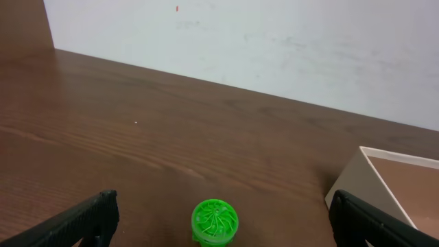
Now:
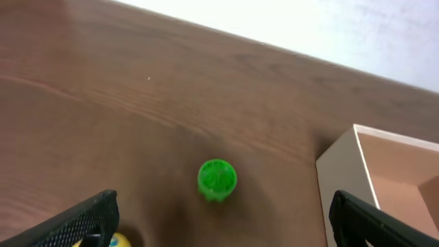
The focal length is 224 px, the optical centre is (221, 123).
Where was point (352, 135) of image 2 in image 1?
[361, 157]
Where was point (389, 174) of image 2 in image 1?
[409, 207]
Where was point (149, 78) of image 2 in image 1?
[136, 122]
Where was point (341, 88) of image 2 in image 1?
[333, 127]
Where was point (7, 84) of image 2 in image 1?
out of view
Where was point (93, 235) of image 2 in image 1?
on the gripper
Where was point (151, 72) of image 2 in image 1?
[139, 116]
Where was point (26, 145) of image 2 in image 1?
out of view
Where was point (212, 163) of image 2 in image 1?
[207, 203]
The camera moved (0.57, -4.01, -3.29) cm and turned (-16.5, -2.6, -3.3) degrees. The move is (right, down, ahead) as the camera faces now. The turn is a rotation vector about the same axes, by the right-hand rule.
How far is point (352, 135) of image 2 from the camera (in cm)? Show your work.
In image 1: (361, 157)
Lens distortion: small
With the camera's turn undone = (361, 157) rotated by (16.5, 2.6, 3.3) degrees = (374, 101)
Disparity in y = 101 - 135 = -34 px
Pixels from centre = 101 - 123 = -22 px
Depth = (focal length · move down - pixels from centre · move ahead) / disparity = (224 · (-4.01) - (-22) · (-3.29)) / (-34) = (-898.24 - 72.38) / (-34) = -970.62 / (-34) = 28.5 cm
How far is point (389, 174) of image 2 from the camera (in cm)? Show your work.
In image 1: (409, 207)
Lens distortion: small
With the camera's turn undone = (409, 207) rotated by (16.5, 2.6, 3.3) degrees = (410, 151)
Disparity in y = 151 - 174 = -23 px
Pixels from centre = 151 - 123 = 28 px
Depth = (focal length · move down - pixels from centre · move ahead) / disparity = (224 · (-4.01) - 28 · (-3.29)) / (-23) = (-898.24 - (-92.12)) / (-23) = -806.12 / (-23) = 35.0 cm
